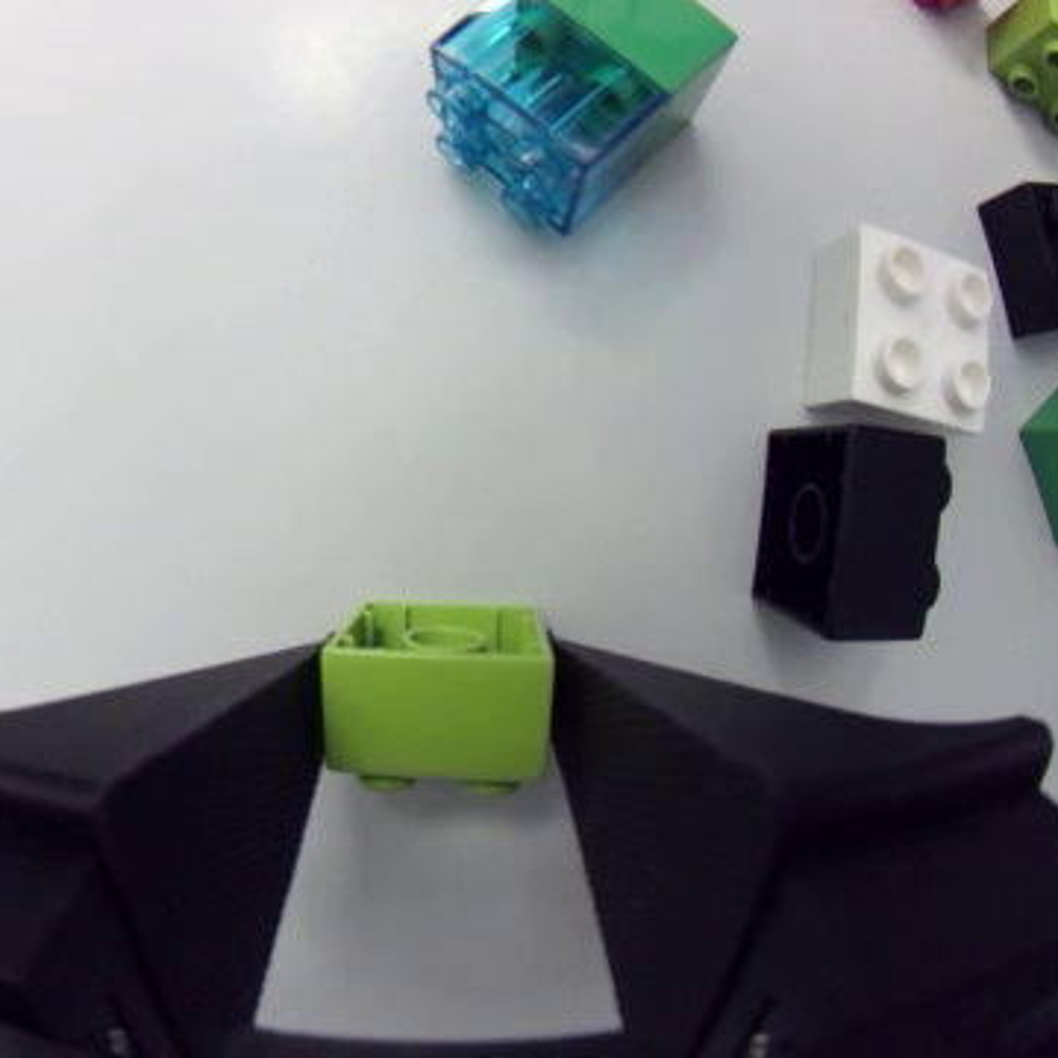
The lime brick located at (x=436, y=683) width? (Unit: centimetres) 3.1
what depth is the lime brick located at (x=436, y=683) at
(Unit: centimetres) 8.6
